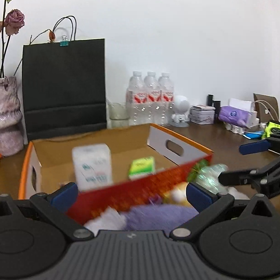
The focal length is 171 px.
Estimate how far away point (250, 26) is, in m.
0.771
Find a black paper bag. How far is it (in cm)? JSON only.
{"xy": [65, 87], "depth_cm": 45.0}
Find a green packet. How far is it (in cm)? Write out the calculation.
Location: (142, 167)
Edges: (129, 170), (155, 165)
Span in the image = √((155 - 129)² + (170 - 165)²) = 26 px
True span ≈ 5.4 cm
Distance = focal length · true span / span in the image = 171 · 5.4 / 26 = 35.5 cm
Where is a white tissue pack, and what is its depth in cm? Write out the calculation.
Location: (91, 164)
Edges: (74, 170), (111, 165)
Span in the image = √((111 - 74)² + (170 - 165)²) = 37 px
True span ≈ 6.3 cm
Distance = focal length · true span / span in the image = 171 · 6.3 / 37 = 29.1 cm
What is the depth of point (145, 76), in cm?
65.3
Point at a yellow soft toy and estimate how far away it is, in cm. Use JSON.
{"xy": [179, 194], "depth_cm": 22.7}
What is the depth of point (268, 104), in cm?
88.8
